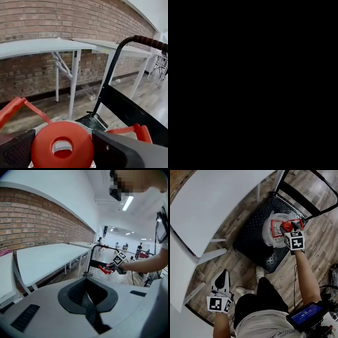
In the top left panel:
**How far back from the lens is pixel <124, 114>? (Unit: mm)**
468 millimeters

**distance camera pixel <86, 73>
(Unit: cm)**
131.2 centimeters

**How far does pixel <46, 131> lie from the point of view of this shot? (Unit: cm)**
7.5 centimeters

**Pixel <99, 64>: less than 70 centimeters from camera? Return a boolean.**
False

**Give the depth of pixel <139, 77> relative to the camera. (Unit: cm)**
114.4 centimeters

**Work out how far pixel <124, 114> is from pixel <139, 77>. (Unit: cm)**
89.3 centimeters

